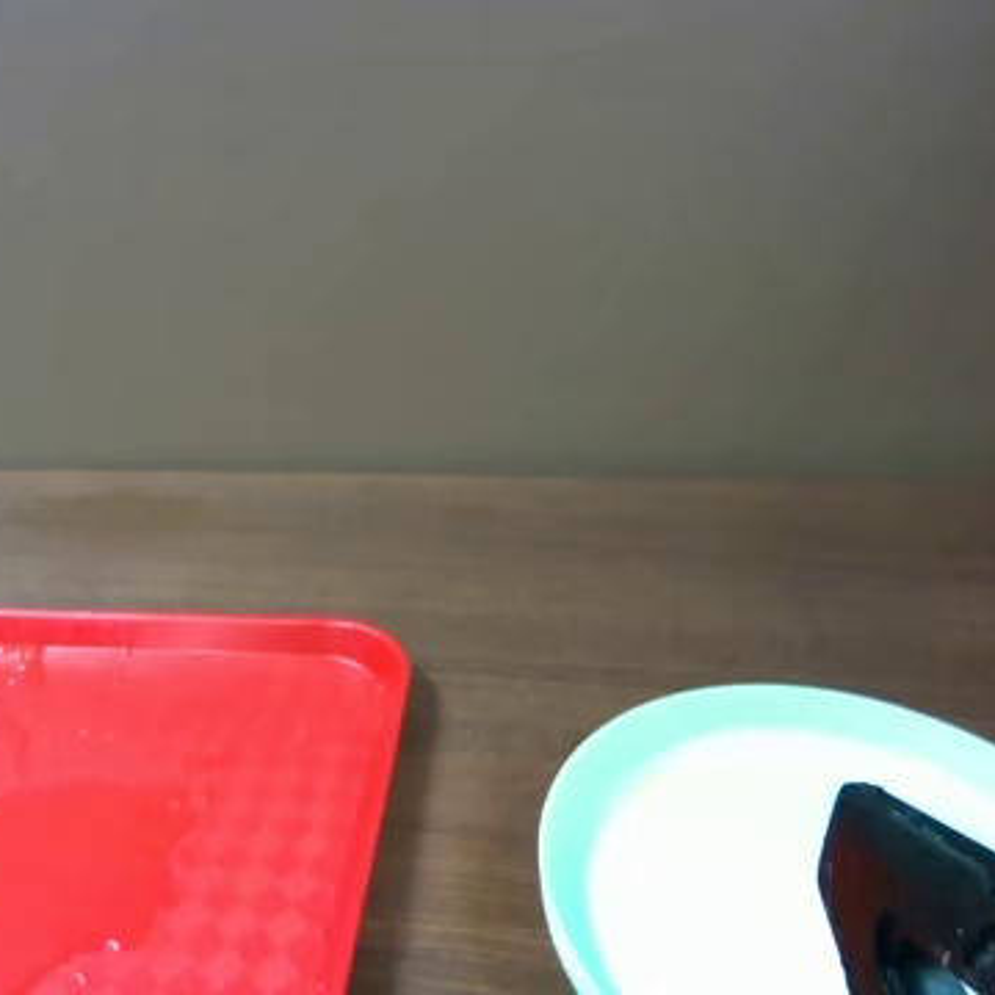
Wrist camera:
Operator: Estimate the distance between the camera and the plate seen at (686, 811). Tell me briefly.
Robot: That's 32.9 centimetres.
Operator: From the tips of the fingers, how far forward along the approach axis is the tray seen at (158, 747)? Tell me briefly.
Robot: About 23.6 centimetres along the axis.
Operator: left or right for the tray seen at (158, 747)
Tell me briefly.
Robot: I'd say left.
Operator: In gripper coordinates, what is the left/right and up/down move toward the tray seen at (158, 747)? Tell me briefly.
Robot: It's 10.3 centimetres left and 19.1 centimetres down.
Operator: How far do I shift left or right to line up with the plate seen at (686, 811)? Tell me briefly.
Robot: I'd say 10.7 centimetres right.
